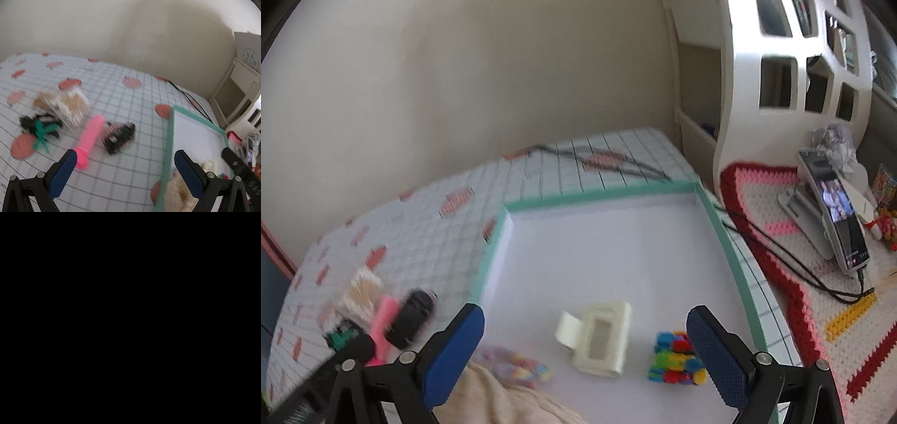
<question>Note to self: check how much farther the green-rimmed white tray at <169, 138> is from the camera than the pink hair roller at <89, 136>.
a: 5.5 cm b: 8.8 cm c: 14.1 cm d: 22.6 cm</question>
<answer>a</answer>
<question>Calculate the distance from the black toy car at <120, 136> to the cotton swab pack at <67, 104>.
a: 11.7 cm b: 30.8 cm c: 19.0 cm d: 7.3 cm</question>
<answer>a</answer>
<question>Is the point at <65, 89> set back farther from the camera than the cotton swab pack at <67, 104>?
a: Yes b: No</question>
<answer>a</answer>
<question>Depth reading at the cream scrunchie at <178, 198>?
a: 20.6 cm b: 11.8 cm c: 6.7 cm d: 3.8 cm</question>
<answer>b</answer>
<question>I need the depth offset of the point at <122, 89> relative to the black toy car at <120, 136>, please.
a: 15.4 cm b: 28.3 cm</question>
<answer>a</answer>
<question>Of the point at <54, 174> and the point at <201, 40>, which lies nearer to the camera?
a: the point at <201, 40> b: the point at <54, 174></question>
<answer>b</answer>
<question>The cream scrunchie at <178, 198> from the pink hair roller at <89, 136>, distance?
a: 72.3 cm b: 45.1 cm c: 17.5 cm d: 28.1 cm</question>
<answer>c</answer>
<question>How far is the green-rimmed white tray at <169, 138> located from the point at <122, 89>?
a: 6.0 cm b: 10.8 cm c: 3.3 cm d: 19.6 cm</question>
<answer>d</answer>
